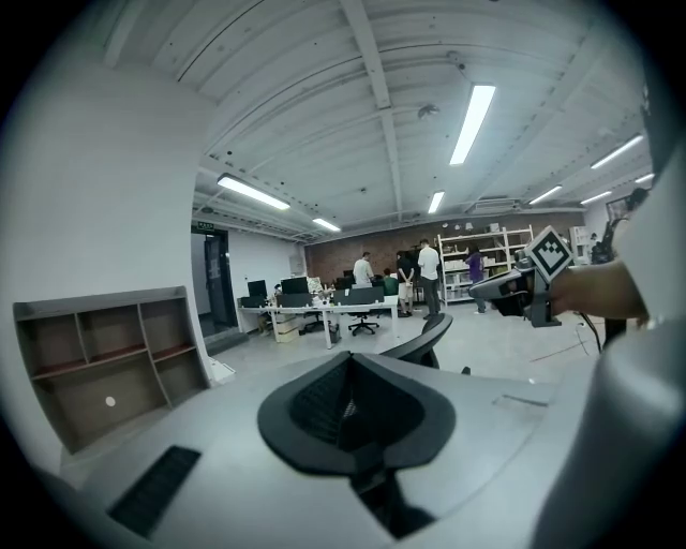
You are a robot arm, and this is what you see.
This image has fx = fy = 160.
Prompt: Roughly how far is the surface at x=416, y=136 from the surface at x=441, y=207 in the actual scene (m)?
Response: Approximately 3.199 meters.

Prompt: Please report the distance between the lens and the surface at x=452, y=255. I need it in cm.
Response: Approximately 433.3 centimeters.

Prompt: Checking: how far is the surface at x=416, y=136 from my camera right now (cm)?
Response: Approximately 167.9 centimeters.

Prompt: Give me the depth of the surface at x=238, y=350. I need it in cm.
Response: Approximately 281.7 centimeters.

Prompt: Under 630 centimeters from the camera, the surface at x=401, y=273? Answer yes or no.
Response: Yes.

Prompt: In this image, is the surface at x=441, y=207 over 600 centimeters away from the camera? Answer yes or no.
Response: No.

